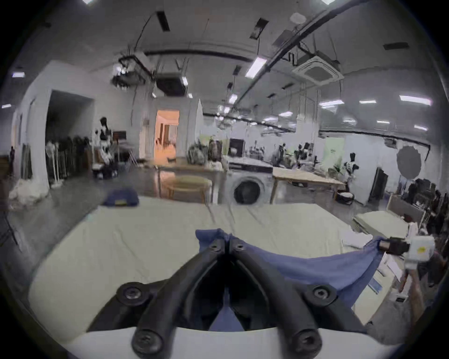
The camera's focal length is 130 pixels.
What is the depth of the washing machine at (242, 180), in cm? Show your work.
Actual span ≈ 60.9 cm
Opposite edges: (225, 180), (273, 181)
Apparent span = √((273 - 225)² + (181 - 180)²) = 48 px
Distance = focal length × actual span / apparent span = 130 × 60.9 / 48 = 164.9 cm
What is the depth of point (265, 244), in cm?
65.4
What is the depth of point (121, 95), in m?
3.590
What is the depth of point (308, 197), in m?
3.497
